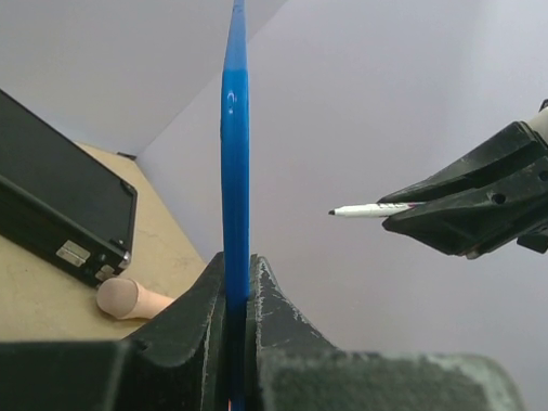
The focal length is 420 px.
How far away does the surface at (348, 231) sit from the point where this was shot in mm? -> About 813 mm
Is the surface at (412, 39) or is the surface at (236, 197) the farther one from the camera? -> The surface at (412, 39)
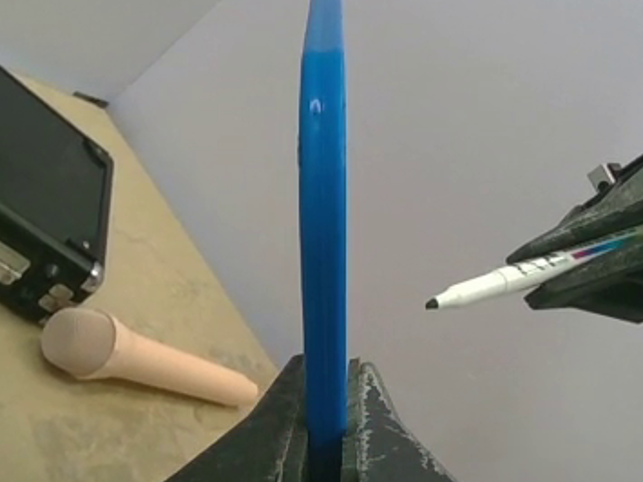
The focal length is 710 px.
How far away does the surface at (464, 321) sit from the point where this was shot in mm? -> About 787 mm
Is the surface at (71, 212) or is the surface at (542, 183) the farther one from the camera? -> The surface at (542, 183)
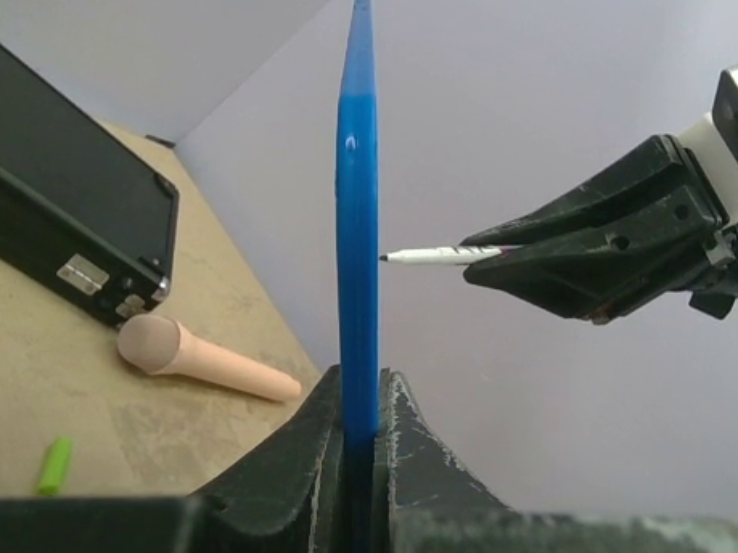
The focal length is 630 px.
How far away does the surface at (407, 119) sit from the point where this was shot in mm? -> About 881 mm
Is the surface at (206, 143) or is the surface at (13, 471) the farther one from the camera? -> The surface at (206, 143)
